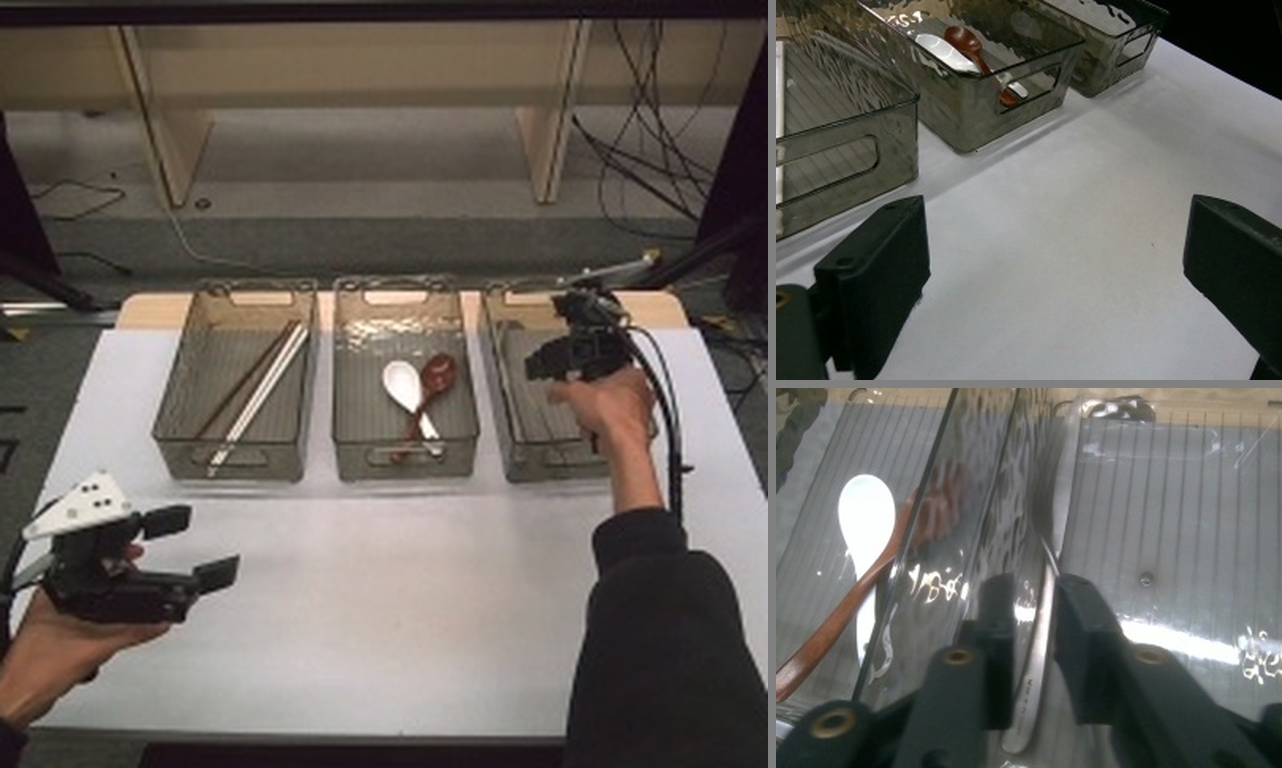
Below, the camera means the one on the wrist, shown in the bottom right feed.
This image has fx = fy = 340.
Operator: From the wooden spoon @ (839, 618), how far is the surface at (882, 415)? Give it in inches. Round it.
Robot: about 7 in
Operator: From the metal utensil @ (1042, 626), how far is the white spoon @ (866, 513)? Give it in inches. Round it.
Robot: about 5 in
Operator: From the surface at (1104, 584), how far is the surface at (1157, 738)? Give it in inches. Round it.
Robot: about 6 in
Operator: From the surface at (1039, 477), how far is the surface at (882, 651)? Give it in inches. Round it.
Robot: about 6 in
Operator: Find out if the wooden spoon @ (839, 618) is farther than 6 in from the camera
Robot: yes
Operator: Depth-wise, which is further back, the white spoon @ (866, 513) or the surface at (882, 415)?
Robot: the surface at (882, 415)
